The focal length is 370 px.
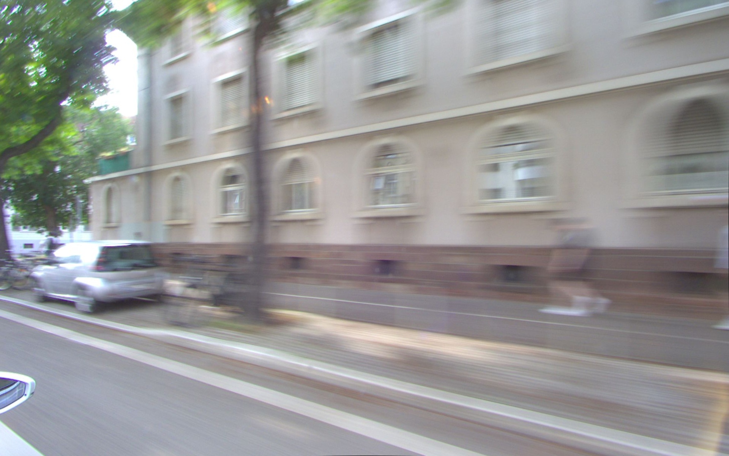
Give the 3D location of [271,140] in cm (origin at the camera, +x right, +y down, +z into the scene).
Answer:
(-153, -149, 610)

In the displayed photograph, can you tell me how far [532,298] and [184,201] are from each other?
499 inches

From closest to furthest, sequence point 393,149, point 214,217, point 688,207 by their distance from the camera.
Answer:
1. point 688,207
2. point 393,149
3. point 214,217

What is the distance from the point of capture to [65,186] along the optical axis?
24972mm

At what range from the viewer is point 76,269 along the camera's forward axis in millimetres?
7999

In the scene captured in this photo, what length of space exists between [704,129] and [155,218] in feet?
55.5

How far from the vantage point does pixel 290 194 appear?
38.7 ft

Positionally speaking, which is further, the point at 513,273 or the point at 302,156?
the point at 302,156

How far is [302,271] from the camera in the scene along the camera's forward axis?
1108cm

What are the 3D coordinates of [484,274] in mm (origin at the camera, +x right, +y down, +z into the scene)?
(2612, 822, 8135)

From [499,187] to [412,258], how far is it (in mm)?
2558

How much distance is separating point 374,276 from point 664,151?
6.46m

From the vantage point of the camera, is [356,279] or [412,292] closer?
[412,292]

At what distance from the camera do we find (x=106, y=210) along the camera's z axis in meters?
17.4

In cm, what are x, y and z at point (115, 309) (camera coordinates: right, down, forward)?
(-539, 155, 805)

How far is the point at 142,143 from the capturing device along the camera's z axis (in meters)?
15.9

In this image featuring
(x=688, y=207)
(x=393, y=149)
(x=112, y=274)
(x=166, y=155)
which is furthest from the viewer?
(x=166, y=155)

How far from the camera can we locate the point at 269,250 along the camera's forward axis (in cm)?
587

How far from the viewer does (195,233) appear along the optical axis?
13825mm

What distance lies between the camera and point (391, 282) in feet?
30.7

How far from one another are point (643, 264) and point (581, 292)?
4.04ft

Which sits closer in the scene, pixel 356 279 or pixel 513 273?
pixel 513 273

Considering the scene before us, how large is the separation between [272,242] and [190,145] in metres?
10.1
